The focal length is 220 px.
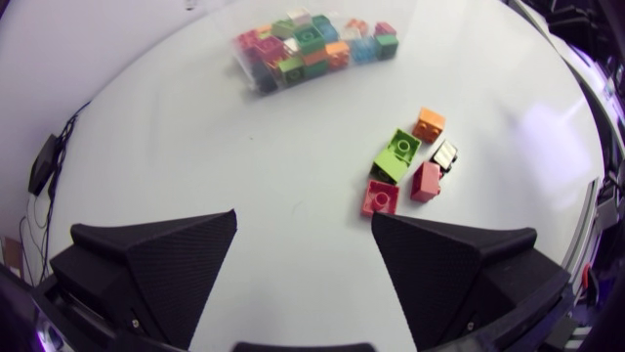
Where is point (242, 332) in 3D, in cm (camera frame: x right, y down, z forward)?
(-6.3, 18.1, 17.3)

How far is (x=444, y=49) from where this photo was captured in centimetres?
30.2

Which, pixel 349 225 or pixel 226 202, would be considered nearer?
pixel 349 225

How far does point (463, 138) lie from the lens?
0.758 feet

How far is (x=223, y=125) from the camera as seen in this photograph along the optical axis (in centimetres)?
28.5

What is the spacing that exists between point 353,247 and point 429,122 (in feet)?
0.51

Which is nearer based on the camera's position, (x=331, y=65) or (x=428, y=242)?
(x=428, y=242)

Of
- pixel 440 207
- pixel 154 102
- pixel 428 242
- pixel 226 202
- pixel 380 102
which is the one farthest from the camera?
pixel 154 102

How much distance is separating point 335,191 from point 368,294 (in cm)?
11.3

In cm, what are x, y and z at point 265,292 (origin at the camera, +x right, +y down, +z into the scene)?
(-3.8, 13.4, 19.2)

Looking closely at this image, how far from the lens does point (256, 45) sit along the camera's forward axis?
21.5 cm

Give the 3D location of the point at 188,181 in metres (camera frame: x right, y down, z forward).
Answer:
(-0.147, 0.028, 0.257)

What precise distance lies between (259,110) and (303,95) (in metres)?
0.06

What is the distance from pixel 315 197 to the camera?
228 mm

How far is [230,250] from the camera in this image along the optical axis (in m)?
0.21

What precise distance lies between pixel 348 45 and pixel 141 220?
1.210 ft

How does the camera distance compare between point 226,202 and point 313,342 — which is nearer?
point 313,342

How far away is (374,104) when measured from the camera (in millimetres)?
268

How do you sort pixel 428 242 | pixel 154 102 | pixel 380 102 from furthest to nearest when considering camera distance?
pixel 154 102, pixel 380 102, pixel 428 242

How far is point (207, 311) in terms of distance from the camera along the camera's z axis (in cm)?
18.5

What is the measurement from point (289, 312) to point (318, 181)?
14.2 cm

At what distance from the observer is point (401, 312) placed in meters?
0.16

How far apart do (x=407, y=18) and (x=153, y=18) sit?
0.59 m
